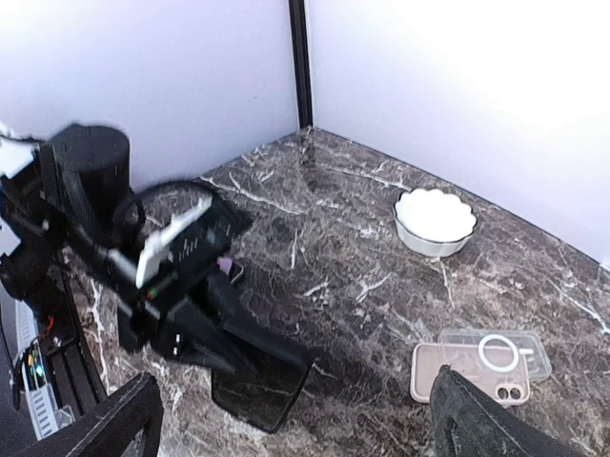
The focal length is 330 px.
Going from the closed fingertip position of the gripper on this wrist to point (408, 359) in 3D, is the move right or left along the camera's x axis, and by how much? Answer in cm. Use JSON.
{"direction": "right", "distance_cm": 13.4}

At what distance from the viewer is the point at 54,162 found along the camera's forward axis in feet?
0.603

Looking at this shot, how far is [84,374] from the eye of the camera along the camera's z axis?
35.3 centimetres

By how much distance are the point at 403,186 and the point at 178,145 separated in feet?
1.654

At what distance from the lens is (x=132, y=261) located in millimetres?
225

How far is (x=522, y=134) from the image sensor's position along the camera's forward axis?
474 millimetres

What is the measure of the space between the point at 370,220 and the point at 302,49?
1.738ft

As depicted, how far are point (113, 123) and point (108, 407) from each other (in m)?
0.663

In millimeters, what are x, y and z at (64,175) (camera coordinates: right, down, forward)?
(-156, -36, 180)

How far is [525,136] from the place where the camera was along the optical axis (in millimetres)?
471

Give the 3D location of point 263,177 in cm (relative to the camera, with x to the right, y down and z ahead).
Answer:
(-6.9, -11.0, 68.9)

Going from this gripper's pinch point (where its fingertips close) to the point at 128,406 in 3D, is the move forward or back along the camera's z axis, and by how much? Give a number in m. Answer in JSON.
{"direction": "back", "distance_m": 0.020}

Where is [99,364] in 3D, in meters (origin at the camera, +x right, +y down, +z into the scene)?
(-0.270, 0.185, 0.367)

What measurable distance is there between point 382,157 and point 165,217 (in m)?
0.490

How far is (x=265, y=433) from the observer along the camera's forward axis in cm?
30.1

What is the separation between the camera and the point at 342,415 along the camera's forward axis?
1.024 ft

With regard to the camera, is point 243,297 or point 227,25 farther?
point 227,25

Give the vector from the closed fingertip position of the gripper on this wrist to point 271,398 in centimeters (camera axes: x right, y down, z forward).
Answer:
(-2.0, 8.0, 13.9)

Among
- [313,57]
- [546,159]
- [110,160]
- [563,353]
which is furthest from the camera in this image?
[313,57]

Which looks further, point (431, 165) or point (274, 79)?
point (274, 79)

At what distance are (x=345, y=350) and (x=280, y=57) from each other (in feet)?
2.412

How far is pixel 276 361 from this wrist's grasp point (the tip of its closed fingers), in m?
0.134

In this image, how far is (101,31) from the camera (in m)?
0.471

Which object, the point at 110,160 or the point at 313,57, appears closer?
the point at 110,160

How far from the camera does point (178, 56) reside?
0.609 m

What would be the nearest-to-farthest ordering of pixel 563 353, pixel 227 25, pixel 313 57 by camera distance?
pixel 563 353
pixel 227 25
pixel 313 57

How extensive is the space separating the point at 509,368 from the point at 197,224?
386 millimetres
